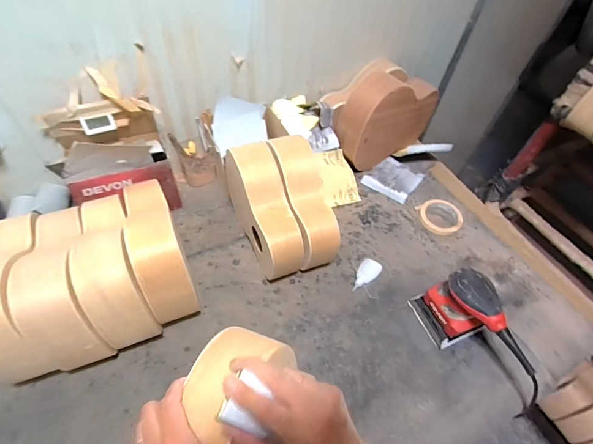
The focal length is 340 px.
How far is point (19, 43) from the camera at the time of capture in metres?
0.552

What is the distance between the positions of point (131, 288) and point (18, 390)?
288 millimetres

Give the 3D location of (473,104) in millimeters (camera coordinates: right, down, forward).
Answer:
(719, -475, 1380)

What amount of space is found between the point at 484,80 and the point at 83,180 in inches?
53.99

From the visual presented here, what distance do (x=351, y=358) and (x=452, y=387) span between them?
184 millimetres

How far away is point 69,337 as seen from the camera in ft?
1.600

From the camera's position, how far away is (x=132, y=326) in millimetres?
525

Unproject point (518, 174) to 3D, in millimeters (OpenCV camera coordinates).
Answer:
(635, -136, 974)

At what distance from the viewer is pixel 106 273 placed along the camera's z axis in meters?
0.482

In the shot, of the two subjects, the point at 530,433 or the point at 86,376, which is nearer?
the point at 86,376

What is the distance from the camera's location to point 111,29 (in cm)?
58.8

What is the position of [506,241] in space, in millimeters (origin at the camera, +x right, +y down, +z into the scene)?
(512, 49, 832)

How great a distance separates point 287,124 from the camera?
83.0cm

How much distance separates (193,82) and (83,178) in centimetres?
29.8

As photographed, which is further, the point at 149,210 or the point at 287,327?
the point at 287,327

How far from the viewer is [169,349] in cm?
61.8

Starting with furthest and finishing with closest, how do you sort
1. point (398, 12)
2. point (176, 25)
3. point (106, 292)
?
1. point (398, 12)
2. point (176, 25)
3. point (106, 292)

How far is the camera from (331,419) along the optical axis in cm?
30.5

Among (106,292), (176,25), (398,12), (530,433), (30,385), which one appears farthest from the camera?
(530,433)

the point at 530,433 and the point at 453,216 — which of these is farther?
the point at 530,433

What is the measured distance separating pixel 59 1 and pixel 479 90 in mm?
1356

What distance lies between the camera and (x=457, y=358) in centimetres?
64.1

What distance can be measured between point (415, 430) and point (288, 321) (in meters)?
0.280
